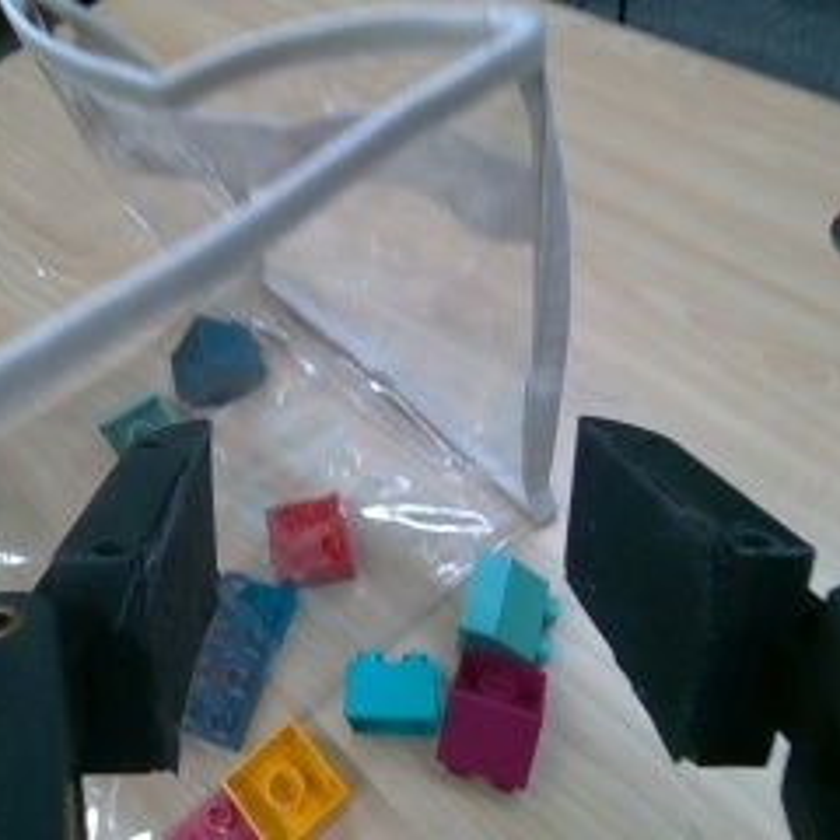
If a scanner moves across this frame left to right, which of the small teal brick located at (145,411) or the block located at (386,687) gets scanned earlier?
The small teal brick
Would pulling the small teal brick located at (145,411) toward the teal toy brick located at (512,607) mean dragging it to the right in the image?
Yes
